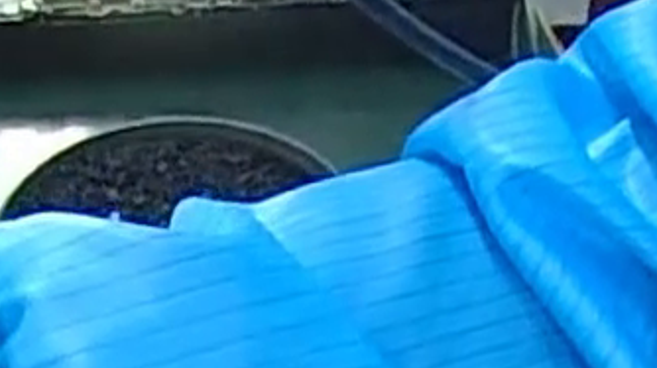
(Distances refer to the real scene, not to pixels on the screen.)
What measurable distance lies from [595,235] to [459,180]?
1.28 inches

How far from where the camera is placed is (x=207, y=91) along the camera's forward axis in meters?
0.48

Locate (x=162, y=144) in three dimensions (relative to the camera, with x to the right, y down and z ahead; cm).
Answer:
(-5.4, -1.3, 43.3)

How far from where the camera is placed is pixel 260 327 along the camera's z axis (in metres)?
0.24

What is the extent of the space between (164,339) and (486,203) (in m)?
0.09

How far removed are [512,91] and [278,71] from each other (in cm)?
17.9

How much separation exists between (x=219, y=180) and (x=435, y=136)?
0.13m

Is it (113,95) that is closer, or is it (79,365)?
(79,365)

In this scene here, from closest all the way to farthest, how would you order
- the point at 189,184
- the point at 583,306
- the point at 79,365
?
the point at 79,365 → the point at 583,306 → the point at 189,184

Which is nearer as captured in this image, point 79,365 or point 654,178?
point 79,365

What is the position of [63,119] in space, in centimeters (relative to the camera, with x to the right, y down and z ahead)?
(-9.5, -2.3, 47.7)

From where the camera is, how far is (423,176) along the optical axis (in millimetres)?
314

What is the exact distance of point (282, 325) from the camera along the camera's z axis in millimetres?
246

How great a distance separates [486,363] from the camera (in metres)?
0.30

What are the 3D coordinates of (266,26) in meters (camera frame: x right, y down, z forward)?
(-0.022, -0.057, 0.485)

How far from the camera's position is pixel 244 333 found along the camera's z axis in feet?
0.79

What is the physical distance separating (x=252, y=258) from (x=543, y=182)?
0.08m

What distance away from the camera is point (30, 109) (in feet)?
1.56

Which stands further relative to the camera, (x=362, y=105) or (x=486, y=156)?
(x=362, y=105)

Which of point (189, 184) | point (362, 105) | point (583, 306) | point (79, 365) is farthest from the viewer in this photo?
point (362, 105)

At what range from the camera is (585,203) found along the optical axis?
0.966 feet

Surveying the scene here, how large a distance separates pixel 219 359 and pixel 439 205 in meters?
0.09

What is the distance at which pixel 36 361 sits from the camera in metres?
0.23
